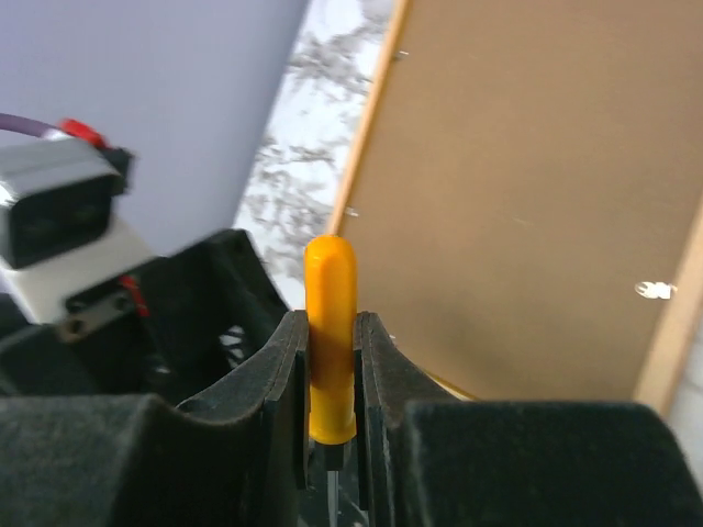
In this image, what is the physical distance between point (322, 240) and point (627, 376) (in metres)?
0.24

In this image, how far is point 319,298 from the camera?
0.424ft

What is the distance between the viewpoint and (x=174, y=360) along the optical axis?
196 mm

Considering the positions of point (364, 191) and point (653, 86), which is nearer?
point (653, 86)

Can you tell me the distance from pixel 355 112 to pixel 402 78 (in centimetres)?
7.2

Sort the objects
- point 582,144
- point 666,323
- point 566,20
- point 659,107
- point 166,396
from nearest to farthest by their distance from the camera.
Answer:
point 166,396 < point 666,323 < point 659,107 < point 582,144 < point 566,20

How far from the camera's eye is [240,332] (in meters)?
0.23

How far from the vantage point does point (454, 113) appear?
40.4 cm

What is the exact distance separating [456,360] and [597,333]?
11.0 centimetres

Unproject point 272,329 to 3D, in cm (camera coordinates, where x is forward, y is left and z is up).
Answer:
(20.6, 3.9, -3.1)

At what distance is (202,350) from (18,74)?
20.15 inches

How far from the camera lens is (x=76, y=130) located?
0.17 meters

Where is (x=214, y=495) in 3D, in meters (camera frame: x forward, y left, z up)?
(0.047, 0.016, -0.026)

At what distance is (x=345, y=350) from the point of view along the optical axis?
13.6 centimetres

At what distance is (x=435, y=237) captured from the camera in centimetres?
39.5

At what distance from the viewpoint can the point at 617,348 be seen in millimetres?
277

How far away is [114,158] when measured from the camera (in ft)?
0.56

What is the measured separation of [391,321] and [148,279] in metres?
0.26

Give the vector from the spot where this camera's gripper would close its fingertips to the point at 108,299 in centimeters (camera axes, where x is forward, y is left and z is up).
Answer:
(3.5, 10.0, 0.5)

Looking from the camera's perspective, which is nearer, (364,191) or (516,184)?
(516,184)

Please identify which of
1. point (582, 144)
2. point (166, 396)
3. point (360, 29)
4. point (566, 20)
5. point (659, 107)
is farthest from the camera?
point (360, 29)

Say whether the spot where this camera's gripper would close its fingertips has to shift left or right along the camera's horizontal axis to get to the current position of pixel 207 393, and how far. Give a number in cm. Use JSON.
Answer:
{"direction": "left", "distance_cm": 2.1}

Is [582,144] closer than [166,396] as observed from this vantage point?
No

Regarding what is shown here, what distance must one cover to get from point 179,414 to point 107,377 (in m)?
0.17

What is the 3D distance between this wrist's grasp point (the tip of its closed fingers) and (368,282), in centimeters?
29.7

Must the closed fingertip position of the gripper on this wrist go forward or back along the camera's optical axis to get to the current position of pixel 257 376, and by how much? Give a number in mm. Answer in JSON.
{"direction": "back", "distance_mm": 60}

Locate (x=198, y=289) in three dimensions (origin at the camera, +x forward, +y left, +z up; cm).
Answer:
(20.8, 7.6, -1.1)
